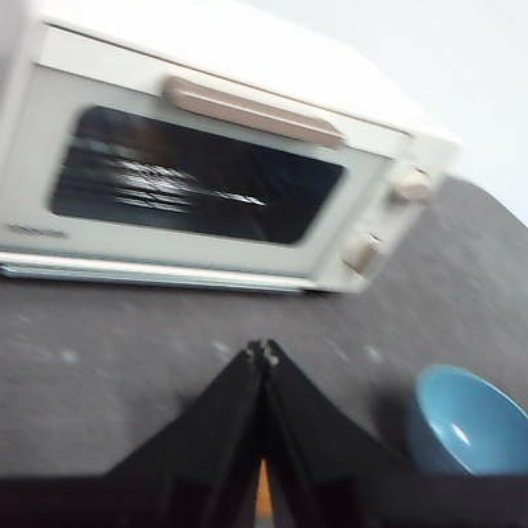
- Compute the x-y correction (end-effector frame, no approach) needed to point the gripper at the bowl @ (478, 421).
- Shift 184 millimeters to the right and 254 millimeters down.
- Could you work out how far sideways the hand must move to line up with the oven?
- Should be 55 millimeters to the left.
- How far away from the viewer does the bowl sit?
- The depth is 513 millimeters.
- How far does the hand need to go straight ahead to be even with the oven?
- Estimated 316 millimeters.
